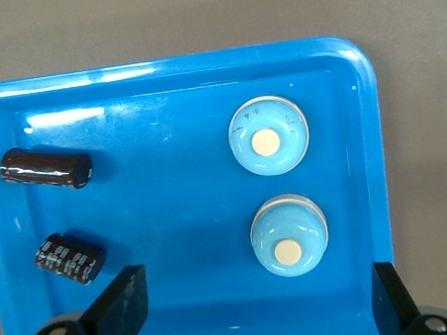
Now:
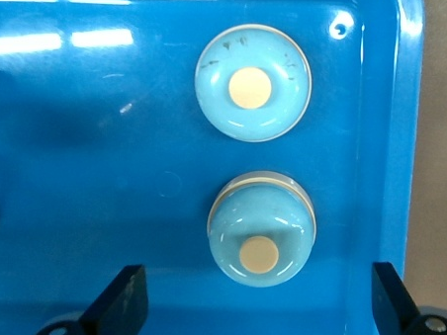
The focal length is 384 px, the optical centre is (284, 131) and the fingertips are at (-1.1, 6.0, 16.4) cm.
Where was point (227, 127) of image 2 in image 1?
[255, 169]
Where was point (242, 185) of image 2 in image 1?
[271, 206]
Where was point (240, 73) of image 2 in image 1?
[258, 133]
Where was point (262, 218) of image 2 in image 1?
[287, 228]
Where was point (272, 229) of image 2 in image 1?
[295, 234]
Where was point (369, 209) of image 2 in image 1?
[362, 211]
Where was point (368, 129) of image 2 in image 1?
[353, 156]
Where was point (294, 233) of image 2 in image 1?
[311, 236]
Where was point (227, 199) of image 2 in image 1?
[262, 217]
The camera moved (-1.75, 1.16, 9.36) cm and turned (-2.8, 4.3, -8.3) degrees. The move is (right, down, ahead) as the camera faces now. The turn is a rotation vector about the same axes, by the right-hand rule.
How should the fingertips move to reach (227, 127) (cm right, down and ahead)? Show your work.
Same point in image 1: (255, 169)
Lens distortion: small
With the camera's turn undone = (255, 169) rotated by (2.8, -4.3, 8.3) degrees = (222, 144)
Parallax in y = 144 - 127 = 17 px
Pixels from centre = 144 - 131 = 13 px
Depth = (focal length * move down - pixels from centre * move ahead) / parallax = (384 * 1.16 - 13 * 9.36) / 17 = (445.44 - 121.68) / 17 = 323.76 / 17 = 19.0 cm
Right of the camera = (x - centre x) * depth / focal length = (227 - 284) * 19.0 / 384 = -2.8 cm
Down from the camera = (y - centre y) * depth / focal length = (127 - 131) * 19.0 / 384 = -0.2 cm
Offset = (right, down, depth) - fingertips = (-2.8, -0.2, 19.0) - (-1.1, 6.0, 16.4) = (-1.7, -6.2, 2.6) cm
Would closing now pinch that exact spot? no
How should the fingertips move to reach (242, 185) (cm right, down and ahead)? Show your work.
Same point in image 1: (271, 206)
Lens distortion: small
With the camera's turn undone = (271, 206) rotated by (2.8, -4.3, 8.3) degrees = (233, 182)
Parallax in x = 233 - 242 = -9 px, too small to triangulate
Estimated depth: about 21.5 cm
Right of the camera = (x - centre x) * depth / focal length = (242 - 284) * 21.5 / 384 = -2.4 cm
Down from the camera = (y - centre y) * depth / focal length = (185 - 131) * 21.5 / 384 = 3.0 cm
Offset = (right, down, depth) - fingertips = (-2.4, 3.0, 21.5) - (-1.1, 6.0, 16.4) = (-1.3, -3.0, 5.1) cm
Would closing now pinch that exact spot? no
